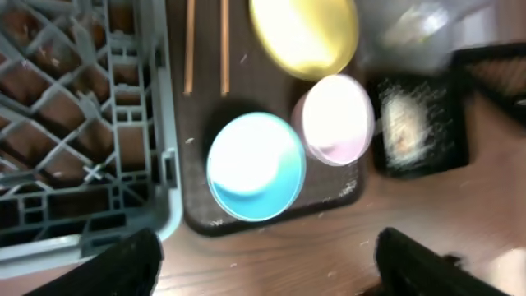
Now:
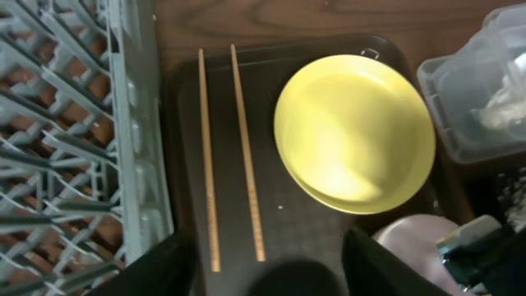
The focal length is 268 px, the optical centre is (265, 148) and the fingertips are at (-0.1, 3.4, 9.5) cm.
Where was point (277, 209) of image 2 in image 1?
[240, 61]
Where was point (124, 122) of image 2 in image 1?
out of view
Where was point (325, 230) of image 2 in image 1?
[274, 86]
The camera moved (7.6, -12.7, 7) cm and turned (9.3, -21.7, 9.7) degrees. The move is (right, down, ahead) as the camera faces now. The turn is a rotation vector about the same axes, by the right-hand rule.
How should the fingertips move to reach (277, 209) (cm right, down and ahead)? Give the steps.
Same point in image 1: (240, 61)
Lens distortion: small
With the camera's turn undone = (240, 61) rotated by (-9.3, 21.7, -9.7) degrees = (332, 102)
Shift in y = 102 - 209 = -107 px
Pixels from centre = 102 - 148 = -46 px
Depth = (focal length * move down - pixels from centre * move ahead) / shift = (268 * (-12.7) - (-46) * 7) / (-107) = (-3403.6 - (-322)) / (-107) = -3081.6 / (-107) = 28.8 cm
Right of the camera = (x - centre x) * depth / focal length = (277 - 265) * 28.8 / 268 = 1.3 cm
Down from the camera = (y - centre y) * depth / focal length = (209 - 148) * 28.8 / 268 = 6.6 cm
From the fingertips = (right, down, depth) - fingertips = (1.3, 6.6, 28.8) - (-0.1, 3.4, 9.5) = (1.4, 3.2, 19.3) cm
Between the fingers? no
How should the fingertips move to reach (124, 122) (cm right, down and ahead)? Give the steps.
Same point in image 1: out of view, so can't triangulate
Estimated depth: about 19.4 cm
Right of the camera = (x - centre x) * depth / focal length = (124 - 265) * 19.4 / 268 = -10.2 cm
Down from the camera = (y - centre y) * depth / focal length = (122 - 148) * 19.4 / 268 = -1.9 cm
From the fingertips = (right, down, depth) - fingertips = (-10.2, -1.9, 19.4) - (-0.1, 3.4, 9.5) = (-10.1, -5.3, 9.9) cm
Between the fingers? no
